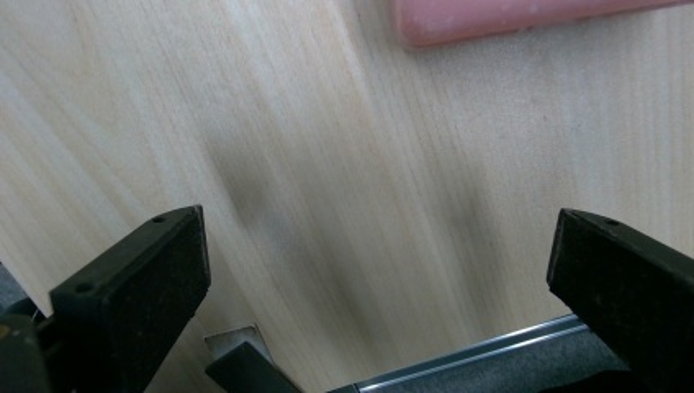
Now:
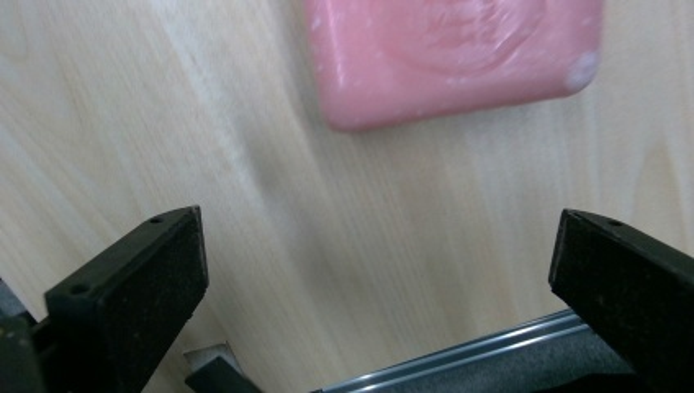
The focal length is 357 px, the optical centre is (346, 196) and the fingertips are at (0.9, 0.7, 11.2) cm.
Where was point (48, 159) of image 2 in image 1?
[43, 96]
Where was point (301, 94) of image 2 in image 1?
[358, 11]
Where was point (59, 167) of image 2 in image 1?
[58, 107]
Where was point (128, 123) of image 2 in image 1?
[142, 49]
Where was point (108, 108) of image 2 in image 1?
[118, 29]
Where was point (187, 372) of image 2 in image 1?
[208, 361]
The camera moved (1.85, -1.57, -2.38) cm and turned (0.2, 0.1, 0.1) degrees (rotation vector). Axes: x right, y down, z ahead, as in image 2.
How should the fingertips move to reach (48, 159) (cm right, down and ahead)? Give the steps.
In image 1: (43, 96)
Lens distortion: small
Without the rotation = (43, 96) rotated by (-0.2, -0.1, -0.1) degrees = (42, 98)
Parallax in y = 98 − 159 = -61 px
Pixels from centre = 98 − 196 = -98 px
Depth = (focal length × move down − pixels from centre × move ahead) / parallax = (357 × (-1.57) − (-98) × (-2.38)) / (-61) = (-560.49 − 233.24) / (-61) = -793.73 / (-61) = 13.0 cm
Right of the camera ≈ -11.0 cm
Down from the camera ≈ -1.3 cm
Offset = (right, down, depth) − fingertips = (-11.0, -1.3, 13.0) − (0.9, 0.7, 11.2) = (-11.9, -2.0, 1.8) cm
Between the fingers? no
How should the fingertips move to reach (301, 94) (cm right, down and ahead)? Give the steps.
In image 1: (358, 11)
Lens distortion: small
Without the rotation = (358, 11) rotated by (-0.2, -0.1, -0.1) degrees = (357, 13)
Parallax in y = 13 − 94 = -81 px
Pixels from centre = 13 − 196 = -183 px
Depth = (focal length × move down − pixels from centre × move ahead) / parallax = (357 × (-1.57) − (-183) × (-2.38)) / (-81) = (-560.49 − 435.54) / (-81) = -996.03 / (-81) = 12.3 cm
Right of the camera = (x − centre x) × depth / focal length = (301 − 346) × 12.3 / 357 = -1.6 cm
Down from the camera = (y − centre y) × depth / focal length = (94 − 196) × 12.3 / 357 = -3.5 cm
Offset = (right, down, depth) − fingertips = (-1.6, -3.5, 12.3) − (0.9, 0.7, 11.2) = (-2.5, -4.2, 1.1) cm
Between the fingers? no
